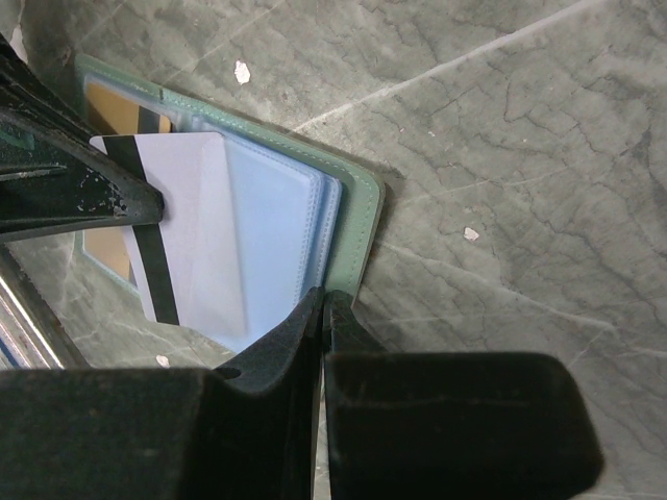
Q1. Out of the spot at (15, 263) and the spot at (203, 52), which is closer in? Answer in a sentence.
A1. For the spot at (15, 263) versus the spot at (203, 52), closer to the camera is the spot at (203, 52).

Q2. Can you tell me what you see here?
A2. A white card with a black stripe lies on an open green card holder with clear bluish sleeves, on a grey veined surface, with black gripper parts at the left and bottom.

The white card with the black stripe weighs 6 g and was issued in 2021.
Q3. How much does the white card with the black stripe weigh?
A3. 6 g

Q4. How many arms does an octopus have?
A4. Eight

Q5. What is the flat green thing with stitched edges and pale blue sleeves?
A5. A card holder

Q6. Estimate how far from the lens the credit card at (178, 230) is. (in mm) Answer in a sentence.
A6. The credit card at (178, 230) appears at a camera distance of 169 millimeters.

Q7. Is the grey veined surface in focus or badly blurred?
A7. Mostly in focus

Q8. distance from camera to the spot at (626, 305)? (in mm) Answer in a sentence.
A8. The distance from the camera to the spot at (626, 305) is 111 millimeters.

